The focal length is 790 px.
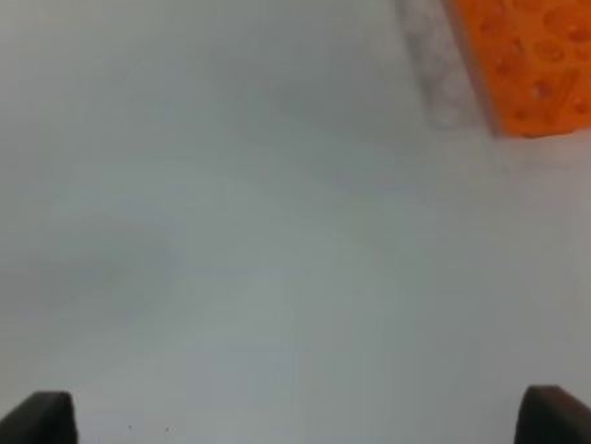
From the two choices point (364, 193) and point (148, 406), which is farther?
point (364, 193)

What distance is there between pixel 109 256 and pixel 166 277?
3.2cm

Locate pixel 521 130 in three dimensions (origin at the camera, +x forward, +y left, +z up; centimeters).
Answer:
(44.8, -12.5, 5.1)

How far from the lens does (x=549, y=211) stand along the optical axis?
430 mm

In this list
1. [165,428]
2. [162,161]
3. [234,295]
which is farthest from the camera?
[162,161]

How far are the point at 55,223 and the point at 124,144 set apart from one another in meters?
0.060

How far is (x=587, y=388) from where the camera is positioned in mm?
374

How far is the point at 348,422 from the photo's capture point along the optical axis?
1.169 ft

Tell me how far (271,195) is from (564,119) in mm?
167

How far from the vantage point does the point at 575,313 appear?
39.6 cm

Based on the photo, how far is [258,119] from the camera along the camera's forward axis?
0.451 meters

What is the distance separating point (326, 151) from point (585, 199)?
0.466 feet

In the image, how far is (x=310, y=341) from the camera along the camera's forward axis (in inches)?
14.86

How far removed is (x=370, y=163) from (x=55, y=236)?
0.172m

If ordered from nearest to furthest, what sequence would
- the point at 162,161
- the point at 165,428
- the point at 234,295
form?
1. the point at 165,428
2. the point at 234,295
3. the point at 162,161

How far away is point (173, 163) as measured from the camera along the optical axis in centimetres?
43.0

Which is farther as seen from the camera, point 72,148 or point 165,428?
point 72,148

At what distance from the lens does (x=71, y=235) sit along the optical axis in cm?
40.1

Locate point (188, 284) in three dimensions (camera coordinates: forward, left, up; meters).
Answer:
(0.390, 0.053, -0.031)

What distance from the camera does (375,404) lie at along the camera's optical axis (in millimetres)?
362

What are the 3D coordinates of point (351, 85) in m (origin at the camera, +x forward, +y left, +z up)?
(0.470, -0.033, 0.080)

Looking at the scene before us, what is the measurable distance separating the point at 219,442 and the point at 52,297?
10.8 centimetres

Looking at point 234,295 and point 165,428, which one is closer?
point 165,428
